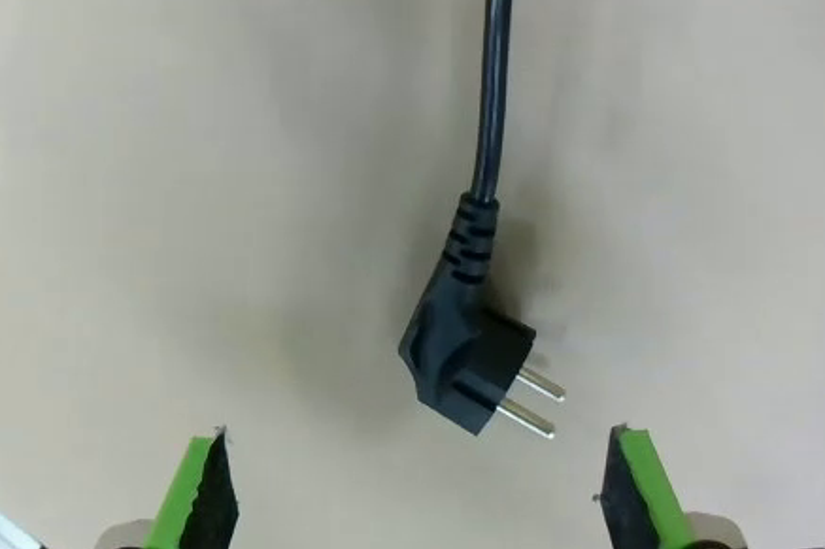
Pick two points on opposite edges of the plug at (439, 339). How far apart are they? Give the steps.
Physical span ≈ 3.3 cm
Endpoints: (400, 353), (507, 315)
Span in pixels = √((507 - 400)² + (353 - 315)²) = 114 px
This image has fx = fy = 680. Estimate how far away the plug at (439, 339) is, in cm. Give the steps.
Depth = focal length × physical span / span in pixels = 680 × 3.3 / 114 = 19.7 cm
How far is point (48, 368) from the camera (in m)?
0.23
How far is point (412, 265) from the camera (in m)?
0.21
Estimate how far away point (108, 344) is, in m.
0.22
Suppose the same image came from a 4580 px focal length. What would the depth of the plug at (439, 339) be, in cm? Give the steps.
Depth = focal length × physical span / span in pixels = 4580 × 3.3 / 114 = 132.6 cm
